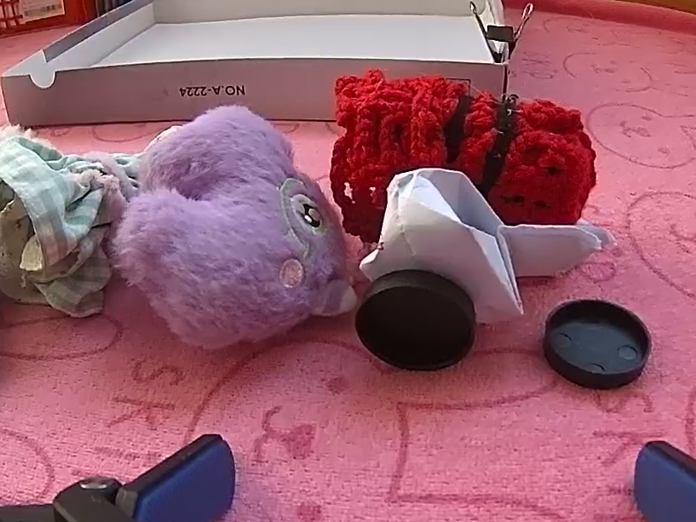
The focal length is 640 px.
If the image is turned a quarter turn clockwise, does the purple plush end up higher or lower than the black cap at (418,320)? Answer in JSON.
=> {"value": "higher"}
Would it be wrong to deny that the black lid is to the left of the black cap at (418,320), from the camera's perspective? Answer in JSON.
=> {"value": "no"}
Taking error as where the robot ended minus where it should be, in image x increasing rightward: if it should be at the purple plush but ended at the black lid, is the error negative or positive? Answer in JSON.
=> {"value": "positive"}
